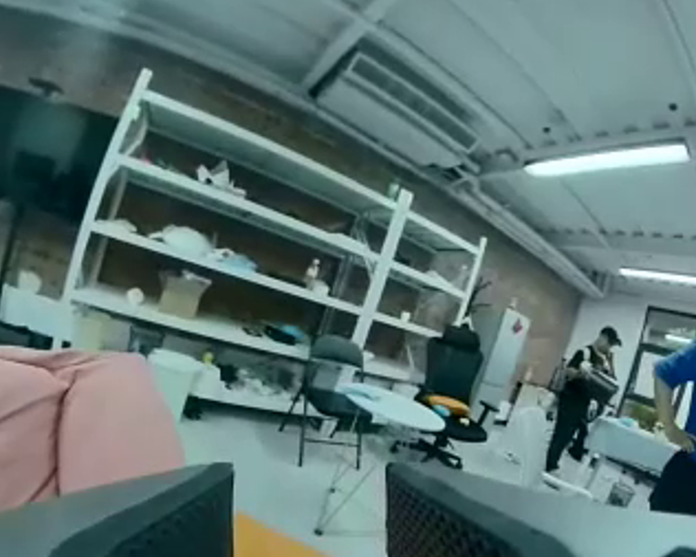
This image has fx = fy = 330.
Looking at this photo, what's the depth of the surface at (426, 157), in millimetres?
About 3058 mm
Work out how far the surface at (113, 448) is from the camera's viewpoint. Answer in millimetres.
About 318 mm
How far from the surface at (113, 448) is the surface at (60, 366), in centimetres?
About 13.1 cm
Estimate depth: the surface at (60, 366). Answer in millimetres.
About 333 mm
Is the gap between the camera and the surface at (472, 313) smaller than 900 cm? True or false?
True
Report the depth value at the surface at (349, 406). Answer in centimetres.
About 203.8 cm
